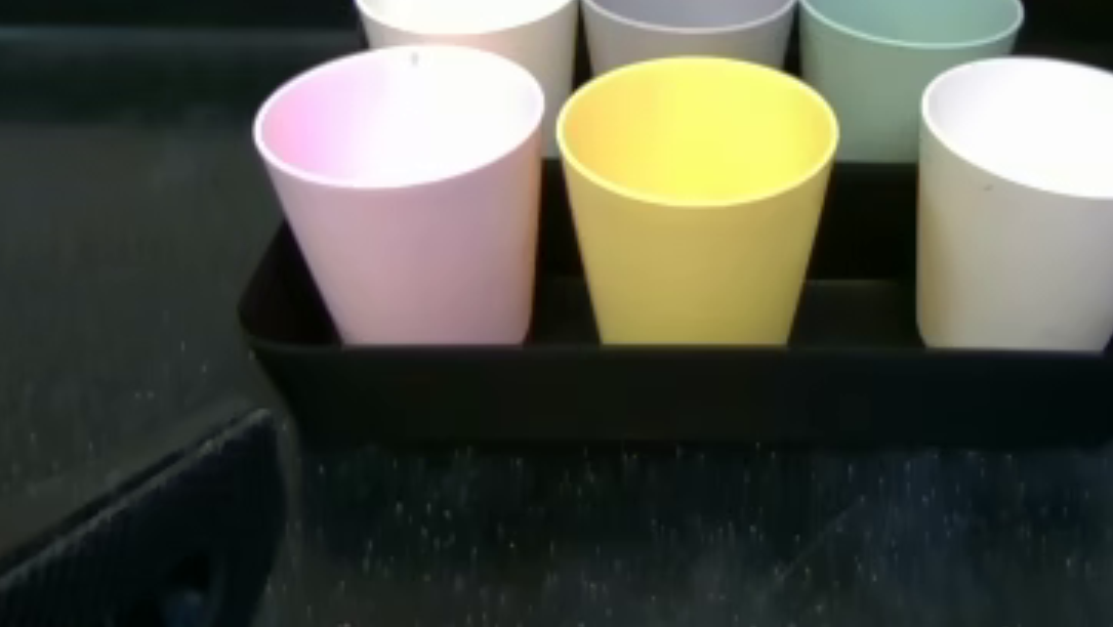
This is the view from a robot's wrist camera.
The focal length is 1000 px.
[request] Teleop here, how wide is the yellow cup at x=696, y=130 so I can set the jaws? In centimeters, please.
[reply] 6.5 centimeters
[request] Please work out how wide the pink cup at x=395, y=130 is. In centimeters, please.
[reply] 6.4 centimeters
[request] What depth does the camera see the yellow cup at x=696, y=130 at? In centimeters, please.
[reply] 30.3 centimeters
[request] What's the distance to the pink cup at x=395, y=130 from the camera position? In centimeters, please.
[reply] 28.7 centimeters
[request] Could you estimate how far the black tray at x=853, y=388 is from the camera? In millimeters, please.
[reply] 272 millimeters
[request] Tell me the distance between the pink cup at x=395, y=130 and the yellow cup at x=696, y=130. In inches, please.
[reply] 3.5 inches
